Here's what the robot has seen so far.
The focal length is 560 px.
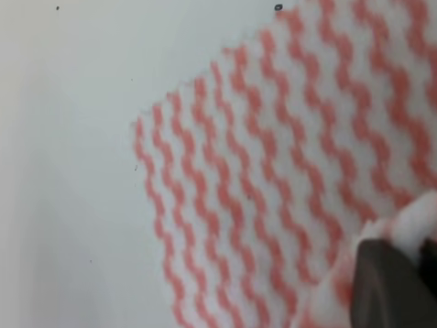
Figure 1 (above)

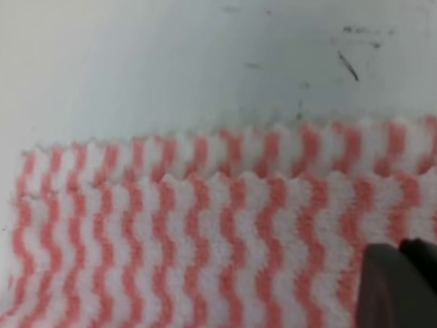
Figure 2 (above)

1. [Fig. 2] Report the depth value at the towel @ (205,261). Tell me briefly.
Somewhere near 22 cm.
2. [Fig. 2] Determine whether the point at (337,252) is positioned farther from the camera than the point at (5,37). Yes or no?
no
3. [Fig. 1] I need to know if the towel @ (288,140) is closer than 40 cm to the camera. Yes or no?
yes
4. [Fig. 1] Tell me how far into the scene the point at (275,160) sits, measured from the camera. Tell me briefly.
Maybe 24 cm.
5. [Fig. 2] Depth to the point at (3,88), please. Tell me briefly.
Roughly 28 cm from the viewpoint.
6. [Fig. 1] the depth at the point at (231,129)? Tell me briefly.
Close to 25 cm.
